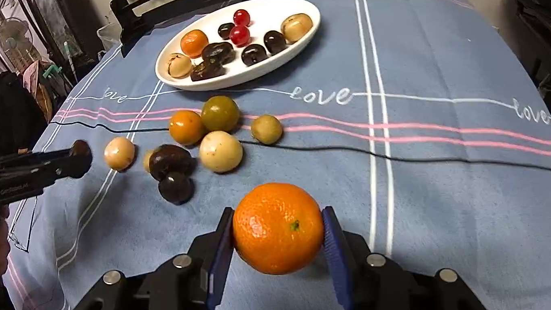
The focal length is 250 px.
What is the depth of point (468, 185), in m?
0.151
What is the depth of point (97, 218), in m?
0.225
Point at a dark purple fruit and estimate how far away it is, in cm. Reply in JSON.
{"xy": [255, 53], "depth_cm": 29.0}
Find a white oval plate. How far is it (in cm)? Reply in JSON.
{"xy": [268, 13], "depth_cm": 38.6}
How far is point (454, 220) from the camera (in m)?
0.141
